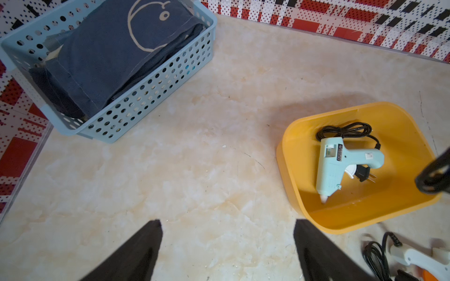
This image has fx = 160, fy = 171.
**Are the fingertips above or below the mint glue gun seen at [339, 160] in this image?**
below

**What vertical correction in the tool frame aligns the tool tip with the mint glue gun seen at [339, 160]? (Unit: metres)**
0.067 metres down

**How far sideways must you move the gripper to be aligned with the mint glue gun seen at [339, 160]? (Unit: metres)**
0.195 metres to the right

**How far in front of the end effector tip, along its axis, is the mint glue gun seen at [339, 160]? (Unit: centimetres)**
16.6 centimetres

